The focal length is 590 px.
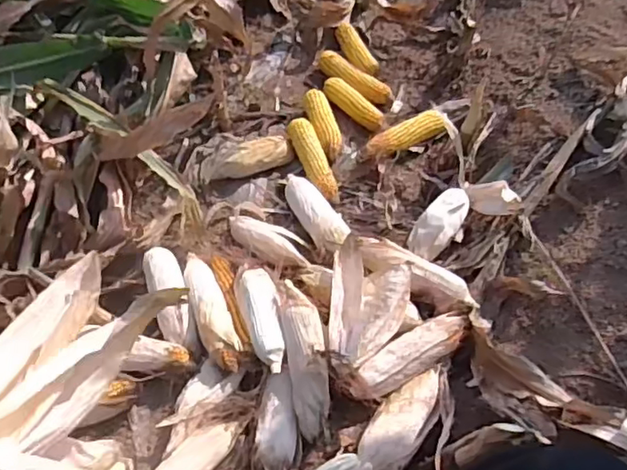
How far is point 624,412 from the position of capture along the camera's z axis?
83.5cm

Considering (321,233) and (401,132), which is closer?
(321,233)

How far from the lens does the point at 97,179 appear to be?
112.6 centimetres

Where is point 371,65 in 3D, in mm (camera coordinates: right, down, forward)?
(143, -418, 1450)

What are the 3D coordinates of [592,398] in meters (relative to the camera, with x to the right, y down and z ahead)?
(0.426, 0.250, 0.900)

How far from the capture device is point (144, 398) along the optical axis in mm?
933

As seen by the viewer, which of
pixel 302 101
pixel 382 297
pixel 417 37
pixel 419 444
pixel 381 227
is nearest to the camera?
pixel 419 444

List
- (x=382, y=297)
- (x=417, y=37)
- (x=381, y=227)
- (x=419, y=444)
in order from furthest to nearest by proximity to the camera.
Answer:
(x=417, y=37)
(x=381, y=227)
(x=382, y=297)
(x=419, y=444)

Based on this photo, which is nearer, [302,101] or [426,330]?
[426,330]

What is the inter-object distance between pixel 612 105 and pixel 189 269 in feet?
2.886

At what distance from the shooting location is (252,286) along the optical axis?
1018 millimetres

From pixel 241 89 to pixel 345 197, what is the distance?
40.6 centimetres

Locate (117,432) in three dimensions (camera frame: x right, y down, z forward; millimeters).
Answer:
(-304, 305, 912)

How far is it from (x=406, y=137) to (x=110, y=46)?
623mm

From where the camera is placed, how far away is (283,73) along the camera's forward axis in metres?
1.470

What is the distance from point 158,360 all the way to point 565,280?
2.266 ft

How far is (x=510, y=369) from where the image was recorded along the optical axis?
0.922m

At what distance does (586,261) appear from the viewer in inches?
40.45

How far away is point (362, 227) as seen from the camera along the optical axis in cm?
118.4

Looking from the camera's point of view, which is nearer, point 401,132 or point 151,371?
point 151,371

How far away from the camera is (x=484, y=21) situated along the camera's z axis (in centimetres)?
157.5

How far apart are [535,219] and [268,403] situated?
23.92 inches

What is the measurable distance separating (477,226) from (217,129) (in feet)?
2.053
